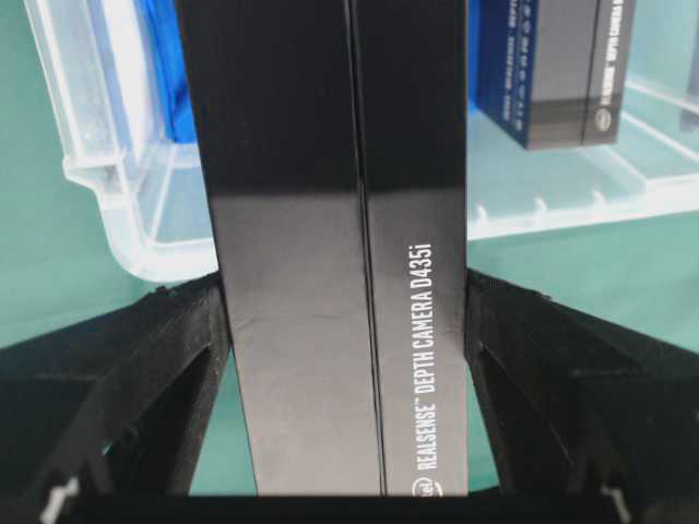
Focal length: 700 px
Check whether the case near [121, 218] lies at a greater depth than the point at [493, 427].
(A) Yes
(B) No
A
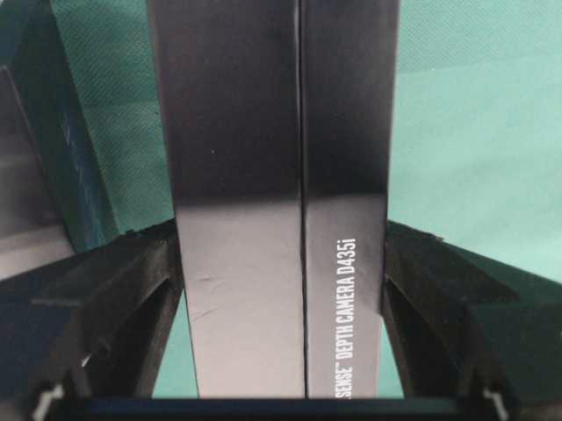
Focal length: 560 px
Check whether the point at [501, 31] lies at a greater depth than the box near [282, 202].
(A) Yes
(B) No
A
